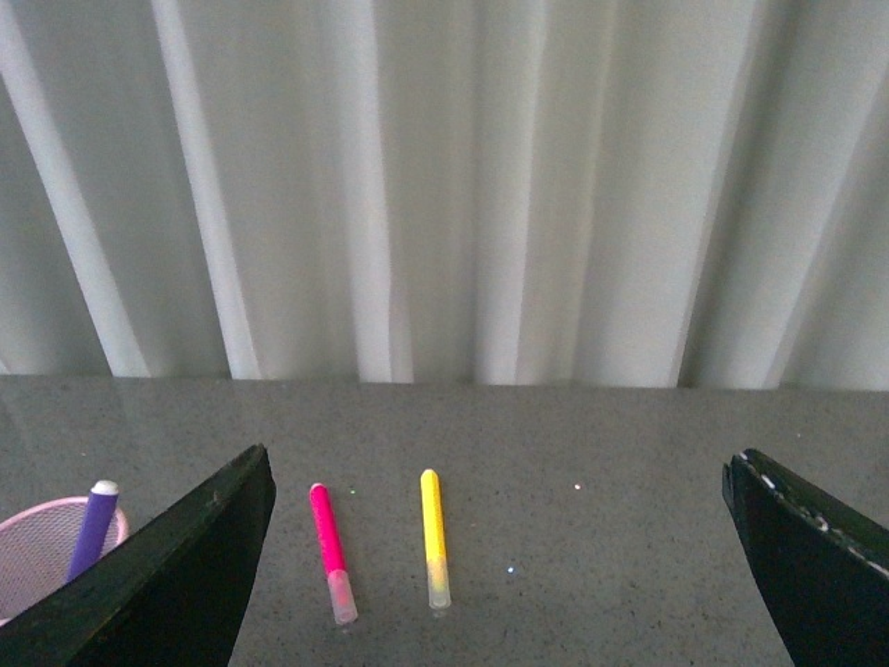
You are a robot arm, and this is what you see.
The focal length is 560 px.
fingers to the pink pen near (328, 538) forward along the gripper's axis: 22 cm.
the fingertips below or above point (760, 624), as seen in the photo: Above.
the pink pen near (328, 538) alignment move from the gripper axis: Left 10 cm, then down 28 cm.
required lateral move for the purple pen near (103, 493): Left.
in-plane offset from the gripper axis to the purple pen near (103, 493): Left 20 cm, then down 16 cm.
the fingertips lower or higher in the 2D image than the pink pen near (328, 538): Higher.
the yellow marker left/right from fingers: Left 2 cm.
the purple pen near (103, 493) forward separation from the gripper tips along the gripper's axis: 15 cm.
